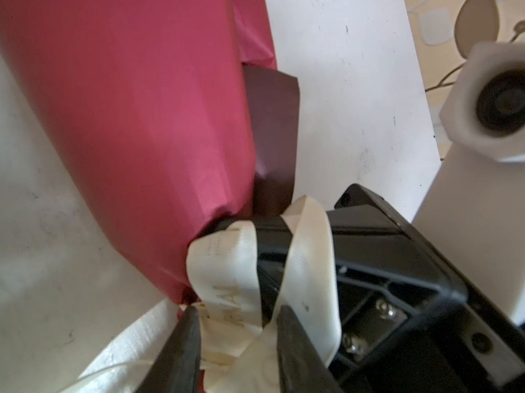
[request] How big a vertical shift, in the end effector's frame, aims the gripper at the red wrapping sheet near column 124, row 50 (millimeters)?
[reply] 87 mm up
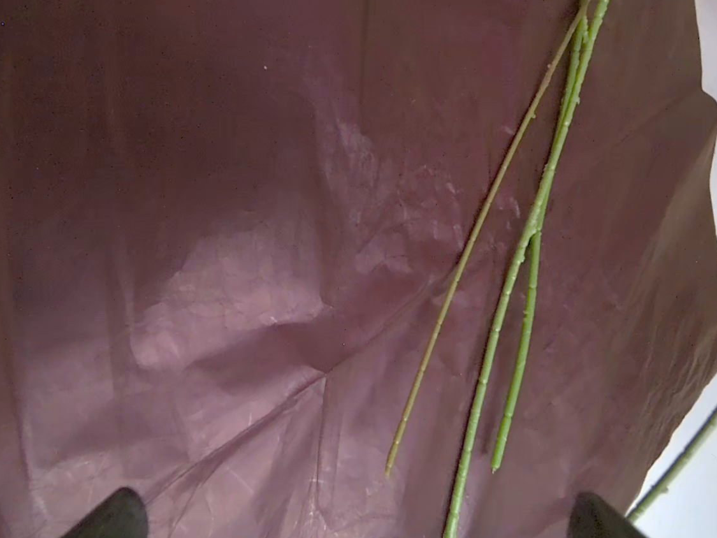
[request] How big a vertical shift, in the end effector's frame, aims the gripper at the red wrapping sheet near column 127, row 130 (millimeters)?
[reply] 62 mm up
